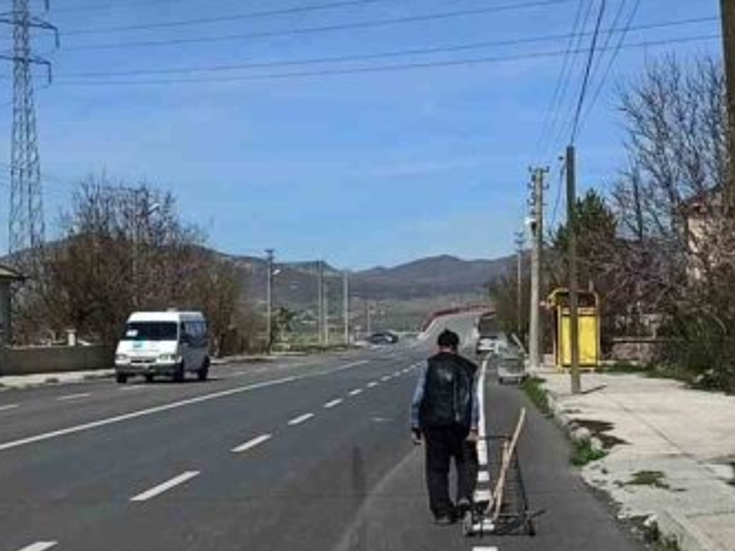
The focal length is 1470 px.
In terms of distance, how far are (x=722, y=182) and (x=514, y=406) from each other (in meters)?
7.93

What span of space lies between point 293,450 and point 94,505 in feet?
21.6

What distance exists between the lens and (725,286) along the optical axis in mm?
33056

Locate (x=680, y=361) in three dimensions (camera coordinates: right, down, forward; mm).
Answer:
(9097, 2496, 42183)

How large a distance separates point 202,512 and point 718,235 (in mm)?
23594

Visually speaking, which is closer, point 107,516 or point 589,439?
point 107,516

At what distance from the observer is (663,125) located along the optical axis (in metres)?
38.9

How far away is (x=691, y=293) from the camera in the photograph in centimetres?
3572

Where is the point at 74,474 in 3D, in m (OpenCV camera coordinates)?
(-3.29, 2.25, 16.70)

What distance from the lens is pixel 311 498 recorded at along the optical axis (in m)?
14.2

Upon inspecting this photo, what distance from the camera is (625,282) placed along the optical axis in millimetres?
41595

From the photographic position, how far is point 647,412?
85.0 ft

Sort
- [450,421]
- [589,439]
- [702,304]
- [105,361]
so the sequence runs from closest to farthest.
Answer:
[450,421]
[589,439]
[702,304]
[105,361]

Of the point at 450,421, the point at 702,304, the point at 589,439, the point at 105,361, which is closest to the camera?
the point at 450,421

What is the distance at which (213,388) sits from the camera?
4197 cm

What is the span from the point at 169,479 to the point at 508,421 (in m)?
11.2

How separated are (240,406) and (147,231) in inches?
1833

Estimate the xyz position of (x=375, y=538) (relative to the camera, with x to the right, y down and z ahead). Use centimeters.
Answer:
(6, 207, 1146)

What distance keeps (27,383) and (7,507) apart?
3633cm

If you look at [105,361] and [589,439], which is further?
[105,361]

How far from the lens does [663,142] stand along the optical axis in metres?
38.9

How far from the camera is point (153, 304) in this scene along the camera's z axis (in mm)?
72478
